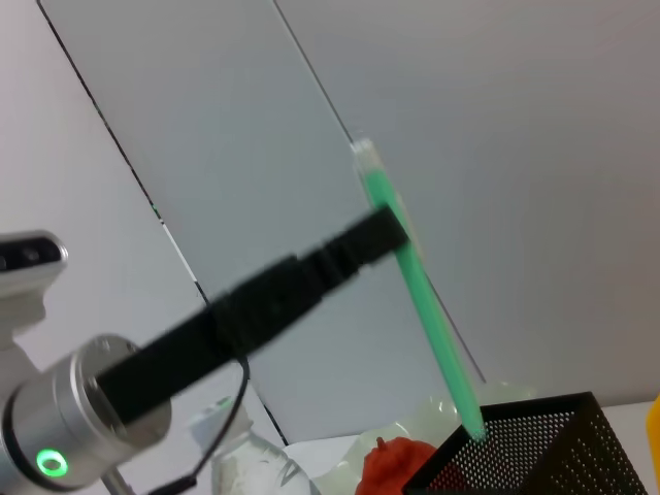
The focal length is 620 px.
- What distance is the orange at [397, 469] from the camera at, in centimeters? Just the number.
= 47
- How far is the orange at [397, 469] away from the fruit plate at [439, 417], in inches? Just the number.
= 4
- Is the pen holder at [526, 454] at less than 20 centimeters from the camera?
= Nope
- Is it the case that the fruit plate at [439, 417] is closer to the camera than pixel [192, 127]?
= Yep
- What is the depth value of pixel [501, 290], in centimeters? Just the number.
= 56
